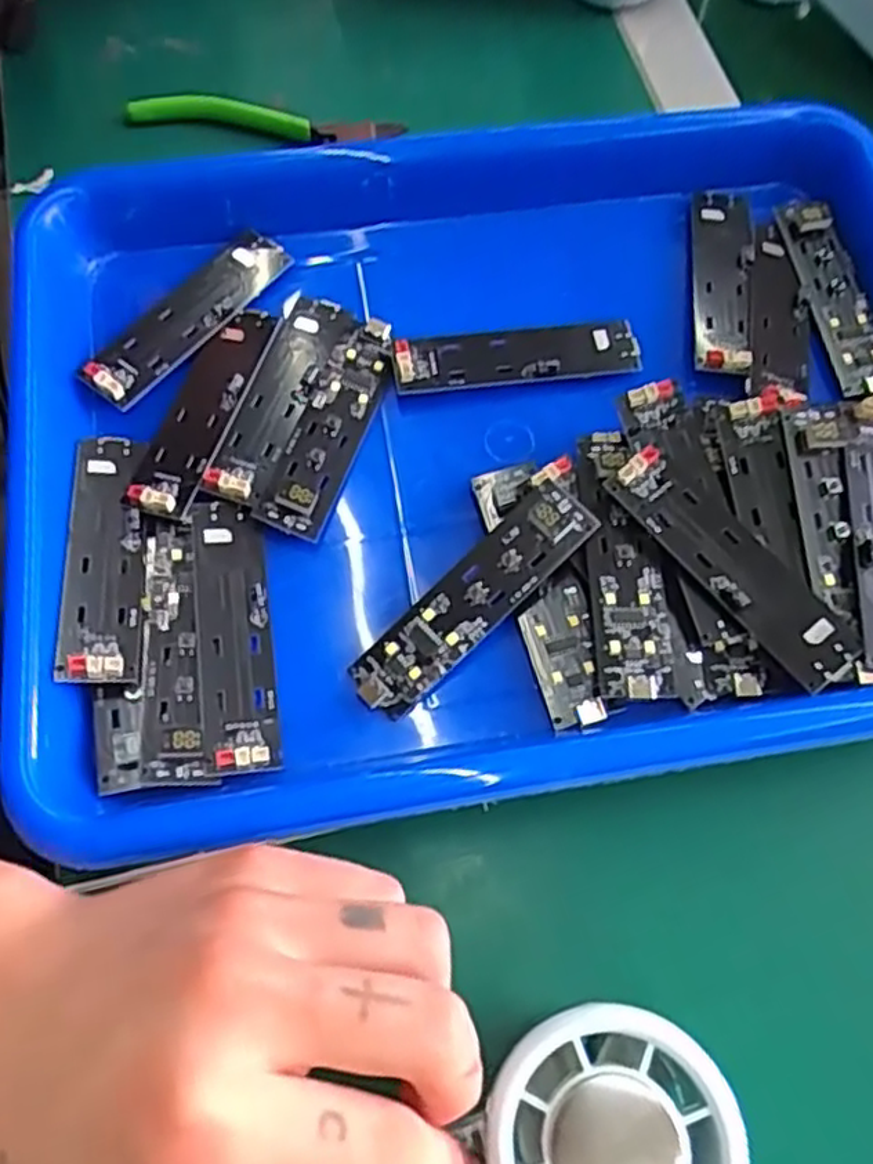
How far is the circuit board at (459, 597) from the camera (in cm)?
27.8
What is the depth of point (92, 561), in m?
0.27
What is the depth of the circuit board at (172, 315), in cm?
32.2
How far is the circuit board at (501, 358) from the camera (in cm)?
32.5
